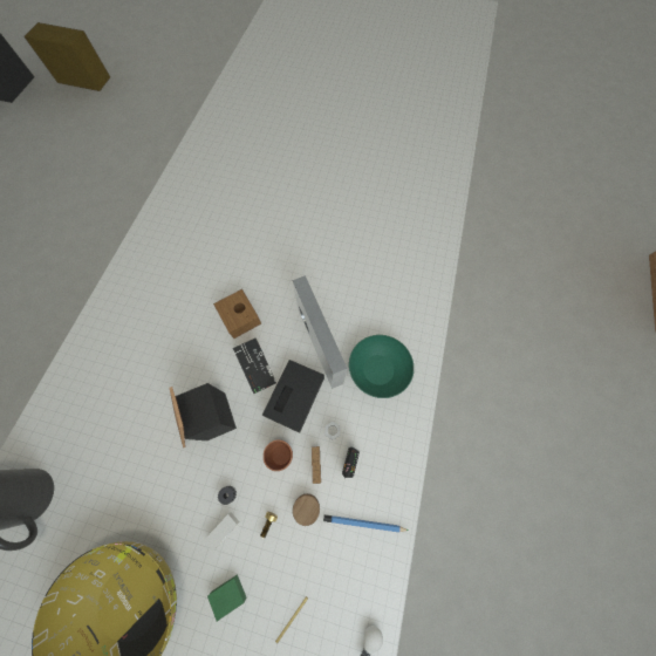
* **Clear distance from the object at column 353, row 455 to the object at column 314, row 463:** 33 mm
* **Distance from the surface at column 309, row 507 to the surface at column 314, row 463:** 63 mm
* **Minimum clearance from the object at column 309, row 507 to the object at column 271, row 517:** 24 mm
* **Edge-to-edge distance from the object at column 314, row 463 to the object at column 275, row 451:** 29 mm
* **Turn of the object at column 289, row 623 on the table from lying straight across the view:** 51 deg
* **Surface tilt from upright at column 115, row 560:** 50 deg
